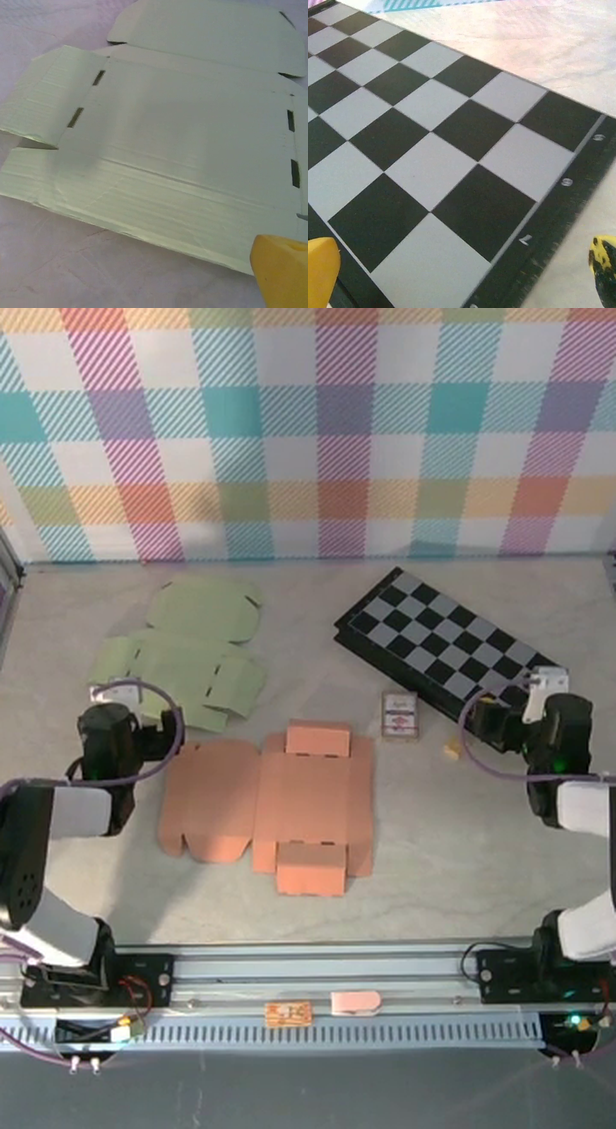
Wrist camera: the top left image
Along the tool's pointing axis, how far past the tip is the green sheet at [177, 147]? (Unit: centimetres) Roughly 8.1 centimetres.
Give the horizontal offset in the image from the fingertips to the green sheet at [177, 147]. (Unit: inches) Right 1.4 inches.
